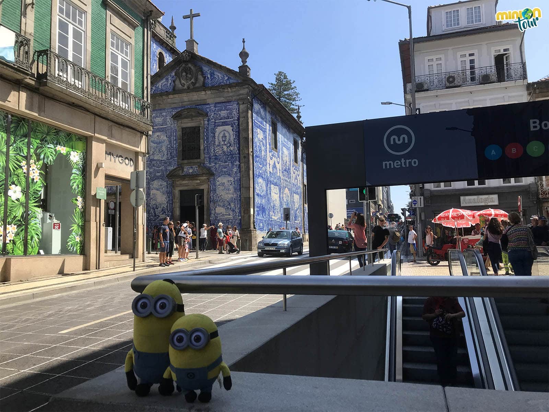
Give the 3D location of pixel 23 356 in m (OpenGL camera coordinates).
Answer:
(-2.80, -1.68, -4.84)

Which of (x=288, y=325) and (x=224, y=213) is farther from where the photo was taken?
(x=224, y=213)

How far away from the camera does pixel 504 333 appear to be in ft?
21.4

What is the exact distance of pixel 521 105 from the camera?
737 centimetres

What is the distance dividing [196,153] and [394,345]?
77.3ft

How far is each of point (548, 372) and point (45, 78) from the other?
13537mm

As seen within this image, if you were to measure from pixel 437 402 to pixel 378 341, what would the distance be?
25.8 ft

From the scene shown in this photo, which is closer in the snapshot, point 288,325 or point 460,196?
point 288,325

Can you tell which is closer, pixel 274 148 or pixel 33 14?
pixel 33 14

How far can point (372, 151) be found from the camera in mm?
7977

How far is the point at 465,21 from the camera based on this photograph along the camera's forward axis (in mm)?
36969

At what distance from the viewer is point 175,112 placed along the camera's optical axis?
1194 inches

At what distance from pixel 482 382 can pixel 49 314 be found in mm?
7099

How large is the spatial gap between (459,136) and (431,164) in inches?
26.0

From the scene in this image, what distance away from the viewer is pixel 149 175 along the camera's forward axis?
3073 centimetres

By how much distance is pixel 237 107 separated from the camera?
1150 inches

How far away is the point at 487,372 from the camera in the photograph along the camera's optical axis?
625 centimetres

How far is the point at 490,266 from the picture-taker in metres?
12.0

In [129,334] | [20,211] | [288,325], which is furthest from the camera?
[20,211]

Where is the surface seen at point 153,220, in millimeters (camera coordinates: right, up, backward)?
(-8412, -1035, -30047)

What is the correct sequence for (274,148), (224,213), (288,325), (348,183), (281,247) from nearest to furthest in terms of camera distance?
1. (288,325)
2. (348,183)
3. (281,247)
4. (224,213)
5. (274,148)

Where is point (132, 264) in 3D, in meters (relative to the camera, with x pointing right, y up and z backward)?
(-5.51, -2.27, -16.80)

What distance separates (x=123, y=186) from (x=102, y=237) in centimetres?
358
